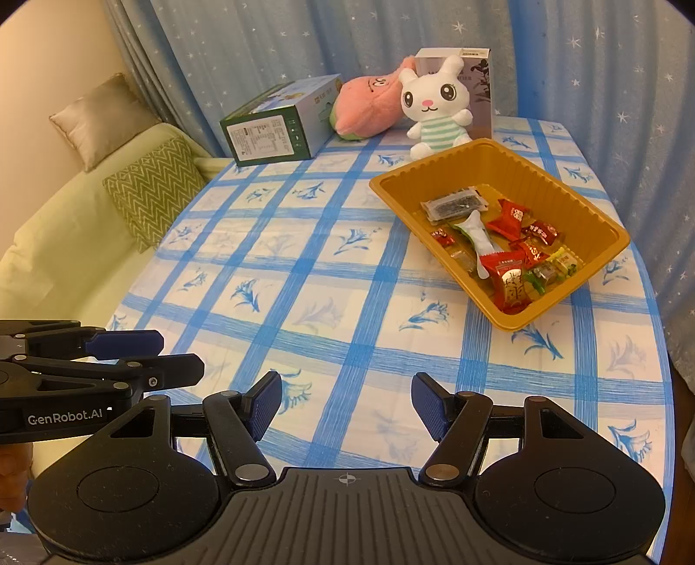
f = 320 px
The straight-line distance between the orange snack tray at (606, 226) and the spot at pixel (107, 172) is 156.9 centimetres.
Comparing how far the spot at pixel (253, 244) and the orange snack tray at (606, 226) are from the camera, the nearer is the orange snack tray at (606, 226).
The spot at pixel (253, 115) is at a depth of 57.3 centimetres.
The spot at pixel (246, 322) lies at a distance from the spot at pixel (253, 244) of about 15.1 centimetres.
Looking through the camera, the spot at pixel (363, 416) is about 29.0 centimetres away.
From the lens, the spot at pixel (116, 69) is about 103.5 centimetres away.
